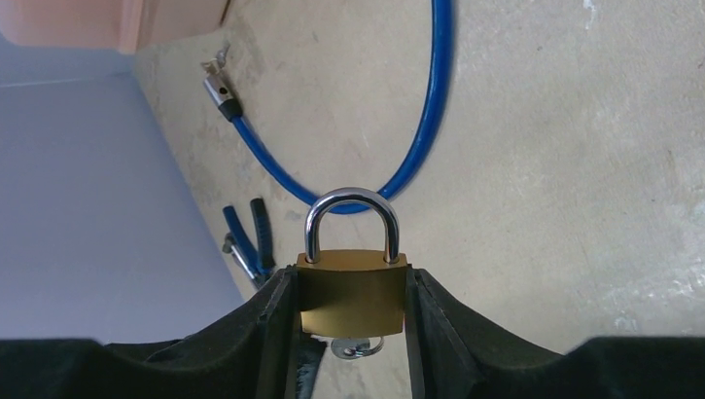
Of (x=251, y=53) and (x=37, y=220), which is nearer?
(x=251, y=53)

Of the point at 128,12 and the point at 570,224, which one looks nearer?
the point at 570,224

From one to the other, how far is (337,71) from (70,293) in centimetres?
55.5

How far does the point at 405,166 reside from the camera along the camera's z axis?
0.35m

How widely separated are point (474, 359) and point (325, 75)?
0.36 m

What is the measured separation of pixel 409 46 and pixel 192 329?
59.4cm

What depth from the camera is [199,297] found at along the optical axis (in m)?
0.73

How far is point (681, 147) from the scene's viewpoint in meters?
0.21

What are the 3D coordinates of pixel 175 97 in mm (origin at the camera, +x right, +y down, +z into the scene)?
(-287, -165, 689)

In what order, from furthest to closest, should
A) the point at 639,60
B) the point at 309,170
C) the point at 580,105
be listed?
the point at 309,170
the point at 580,105
the point at 639,60

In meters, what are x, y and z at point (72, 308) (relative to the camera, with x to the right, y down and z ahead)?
(-0.423, 0.164, 0.636)

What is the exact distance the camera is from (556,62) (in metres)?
0.24

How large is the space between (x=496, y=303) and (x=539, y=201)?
3.78 inches

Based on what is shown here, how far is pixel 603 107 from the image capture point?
23.2 cm

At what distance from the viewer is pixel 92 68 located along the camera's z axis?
778mm

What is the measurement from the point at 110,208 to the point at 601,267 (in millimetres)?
730

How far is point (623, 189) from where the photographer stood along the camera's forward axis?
236 mm

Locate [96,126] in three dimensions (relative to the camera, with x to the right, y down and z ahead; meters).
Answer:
(-0.461, -0.130, 0.765)

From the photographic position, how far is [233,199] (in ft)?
2.09

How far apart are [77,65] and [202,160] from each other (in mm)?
311

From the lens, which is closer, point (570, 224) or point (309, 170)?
point (570, 224)

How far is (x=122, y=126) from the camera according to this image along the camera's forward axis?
0.79m

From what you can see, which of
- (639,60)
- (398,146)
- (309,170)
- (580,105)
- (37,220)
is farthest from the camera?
(37,220)
